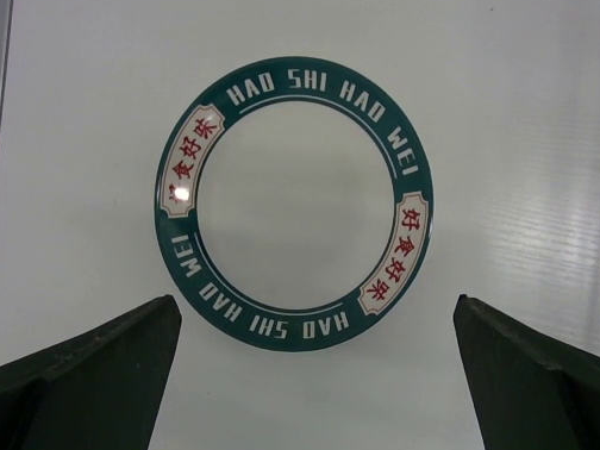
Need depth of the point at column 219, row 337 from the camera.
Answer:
32.2 cm
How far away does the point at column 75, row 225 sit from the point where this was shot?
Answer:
36.0 cm
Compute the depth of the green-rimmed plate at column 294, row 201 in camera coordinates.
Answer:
30.0 cm
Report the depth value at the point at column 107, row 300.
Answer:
35.1 cm
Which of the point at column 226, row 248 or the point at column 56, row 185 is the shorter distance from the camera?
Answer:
the point at column 226, row 248
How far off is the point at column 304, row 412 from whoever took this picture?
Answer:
30.2 cm
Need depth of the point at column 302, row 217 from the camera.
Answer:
29.8 cm
